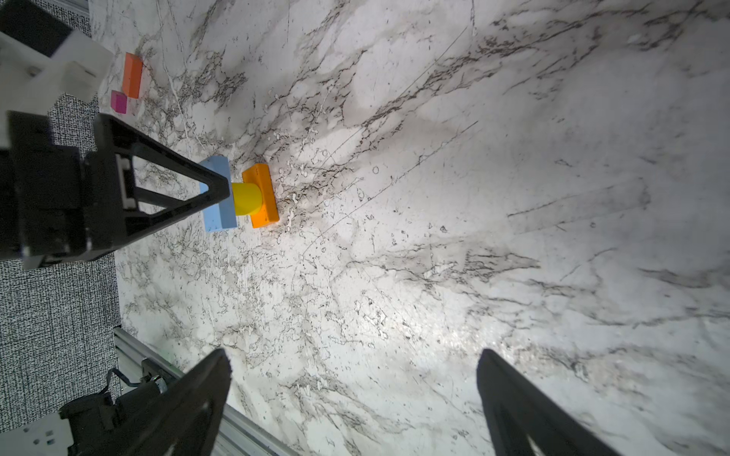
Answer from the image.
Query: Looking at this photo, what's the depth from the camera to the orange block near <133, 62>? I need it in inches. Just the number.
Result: 16.4
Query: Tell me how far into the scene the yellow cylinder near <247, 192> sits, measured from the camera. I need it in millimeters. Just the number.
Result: 243
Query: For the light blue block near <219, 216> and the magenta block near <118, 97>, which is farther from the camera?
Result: magenta block
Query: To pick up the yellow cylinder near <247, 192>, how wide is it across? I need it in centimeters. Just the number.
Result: 2.7
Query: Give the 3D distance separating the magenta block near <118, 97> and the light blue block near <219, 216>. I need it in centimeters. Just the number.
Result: 45.4
